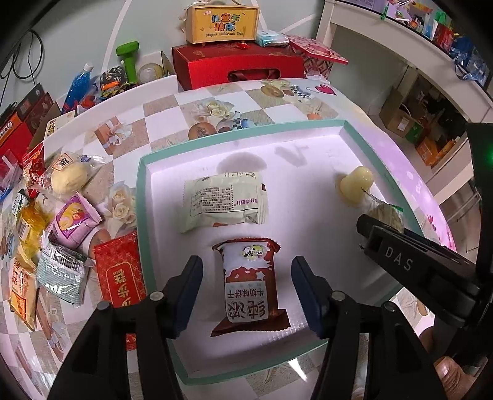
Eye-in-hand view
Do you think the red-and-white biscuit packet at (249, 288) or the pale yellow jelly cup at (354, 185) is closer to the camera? the red-and-white biscuit packet
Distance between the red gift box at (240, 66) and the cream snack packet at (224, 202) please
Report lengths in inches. approx. 15.4 inches
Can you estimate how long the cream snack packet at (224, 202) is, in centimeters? approx. 8.8 centimeters
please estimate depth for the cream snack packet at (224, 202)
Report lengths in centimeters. approx. 17.6 centimeters
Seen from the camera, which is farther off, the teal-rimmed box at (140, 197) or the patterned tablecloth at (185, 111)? the patterned tablecloth
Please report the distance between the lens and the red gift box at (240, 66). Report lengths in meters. approx. 0.363 meters
